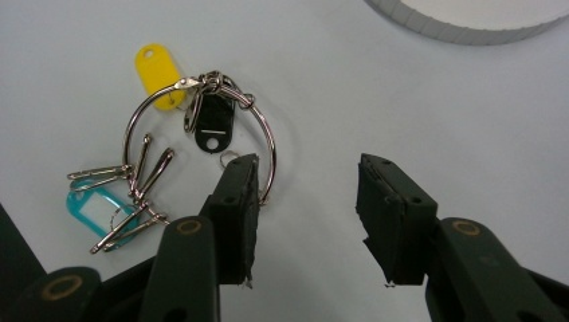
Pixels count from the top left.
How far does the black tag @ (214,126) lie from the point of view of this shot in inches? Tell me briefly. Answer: Around 6.7 inches.
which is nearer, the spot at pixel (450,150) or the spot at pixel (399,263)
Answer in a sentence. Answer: It looks like the spot at pixel (399,263) is nearer.
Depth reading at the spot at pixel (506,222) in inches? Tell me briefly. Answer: 6.5 inches from the camera.
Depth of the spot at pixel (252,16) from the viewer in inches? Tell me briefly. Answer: 7.2 inches, roughly.
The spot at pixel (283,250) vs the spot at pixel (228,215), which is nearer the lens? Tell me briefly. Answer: The spot at pixel (228,215), it seems.
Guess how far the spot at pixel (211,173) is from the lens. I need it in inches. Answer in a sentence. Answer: I'd estimate 6.8 inches.
